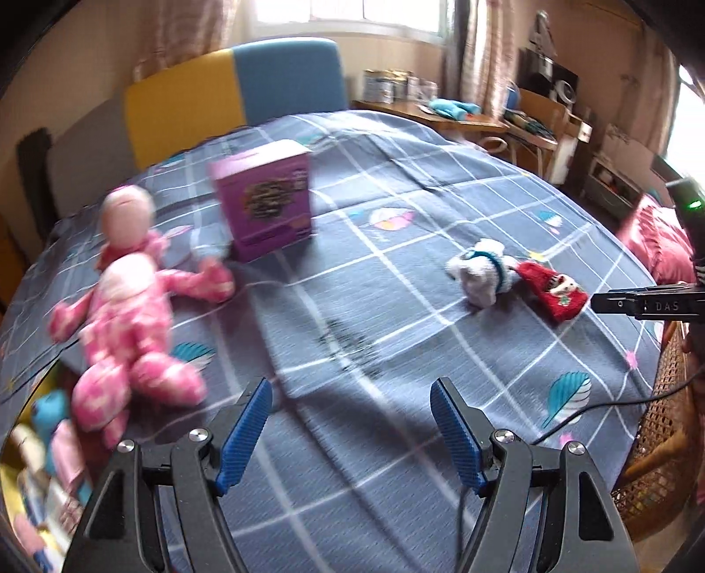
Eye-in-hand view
> Distance of pixel x=391, y=521 relative to pixel x=479, y=464? Give it in centimeters. Just the number.
13
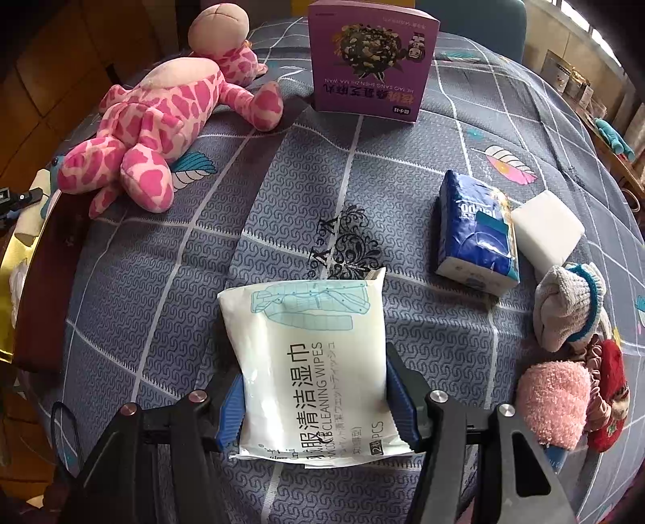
> Distance of pixel x=342, y=138 relative to pixel x=410, y=252? Give it in centimeters. Just the number.
12
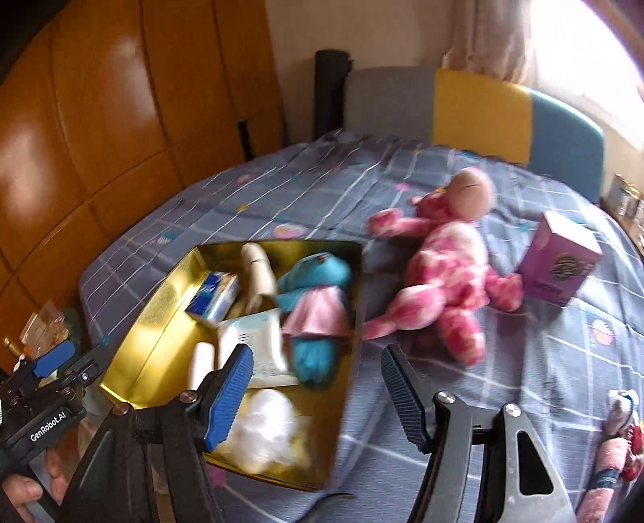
> Distance of pixel x=471, y=393 relative to pixel x=448, y=415? Give it in centimeters. Just the number.
19
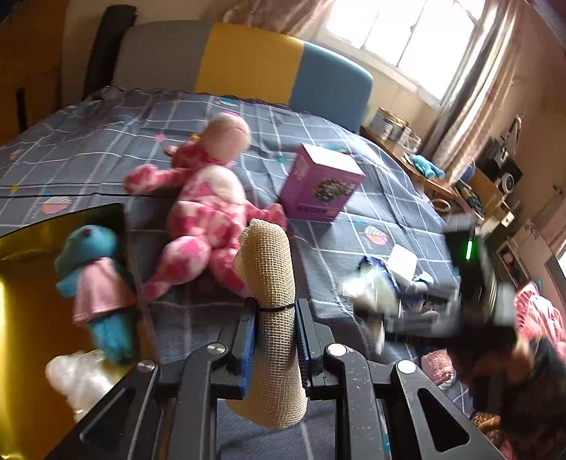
> Distance of pixel x=187, y=303 relative to pixel x=179, y=341? Give it in centimeters. Just the number.
5
